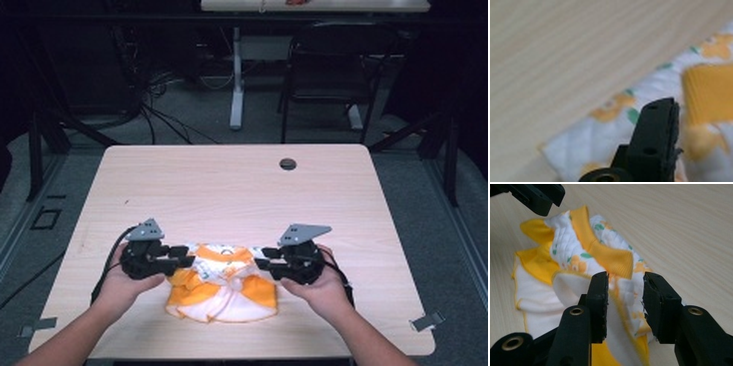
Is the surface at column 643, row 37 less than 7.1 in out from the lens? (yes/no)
no
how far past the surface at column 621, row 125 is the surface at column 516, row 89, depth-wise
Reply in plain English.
The surface at column 516, row 89 is farther by 2.2 in.
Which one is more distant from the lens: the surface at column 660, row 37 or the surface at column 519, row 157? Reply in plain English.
It's the surface at column 660, row 37.
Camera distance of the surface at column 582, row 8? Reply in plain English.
The depth is 10.7 in.
